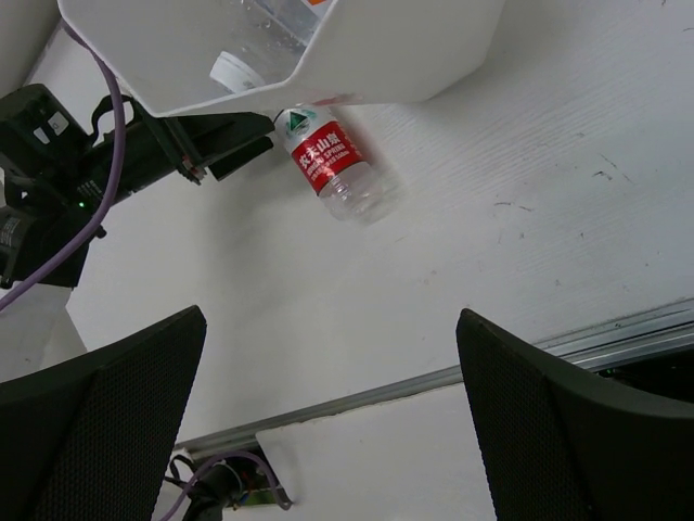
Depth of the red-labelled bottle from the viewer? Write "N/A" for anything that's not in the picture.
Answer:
16.8 inches
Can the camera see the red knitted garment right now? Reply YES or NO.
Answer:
NO
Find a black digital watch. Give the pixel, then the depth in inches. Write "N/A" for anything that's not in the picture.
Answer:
N/A
